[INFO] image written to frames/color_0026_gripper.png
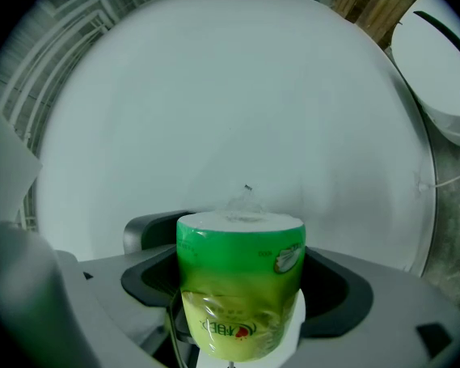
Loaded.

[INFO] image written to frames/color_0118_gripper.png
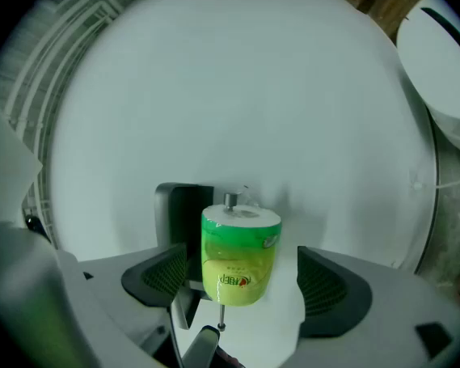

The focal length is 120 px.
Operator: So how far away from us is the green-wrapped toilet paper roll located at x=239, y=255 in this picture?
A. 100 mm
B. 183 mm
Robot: A
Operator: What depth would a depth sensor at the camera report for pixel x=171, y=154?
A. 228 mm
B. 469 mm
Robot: A
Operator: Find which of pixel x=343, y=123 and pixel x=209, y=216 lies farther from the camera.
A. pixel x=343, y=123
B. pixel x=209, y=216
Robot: A
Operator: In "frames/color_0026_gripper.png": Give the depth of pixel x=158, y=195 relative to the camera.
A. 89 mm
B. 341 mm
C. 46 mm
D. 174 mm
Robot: D
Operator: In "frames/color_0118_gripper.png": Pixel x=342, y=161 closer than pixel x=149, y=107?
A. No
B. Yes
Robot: B
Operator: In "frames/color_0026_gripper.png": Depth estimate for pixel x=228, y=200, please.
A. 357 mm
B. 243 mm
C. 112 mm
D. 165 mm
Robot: D
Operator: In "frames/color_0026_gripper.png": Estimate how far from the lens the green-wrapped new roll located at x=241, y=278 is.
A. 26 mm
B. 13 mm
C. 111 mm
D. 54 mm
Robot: D
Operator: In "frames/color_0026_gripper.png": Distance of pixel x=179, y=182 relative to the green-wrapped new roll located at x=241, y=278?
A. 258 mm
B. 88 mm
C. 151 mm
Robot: C
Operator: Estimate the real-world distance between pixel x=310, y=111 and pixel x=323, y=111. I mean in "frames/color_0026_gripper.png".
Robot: 26 mm
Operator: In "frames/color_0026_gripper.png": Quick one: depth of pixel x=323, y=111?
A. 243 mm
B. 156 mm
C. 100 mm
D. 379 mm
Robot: B
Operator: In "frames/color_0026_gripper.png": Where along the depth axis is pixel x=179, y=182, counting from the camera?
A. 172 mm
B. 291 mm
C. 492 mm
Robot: A
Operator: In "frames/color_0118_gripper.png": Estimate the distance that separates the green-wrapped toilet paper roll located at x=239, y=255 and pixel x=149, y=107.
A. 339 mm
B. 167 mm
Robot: A
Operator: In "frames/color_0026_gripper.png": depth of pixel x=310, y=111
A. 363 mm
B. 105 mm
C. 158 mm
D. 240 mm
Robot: C
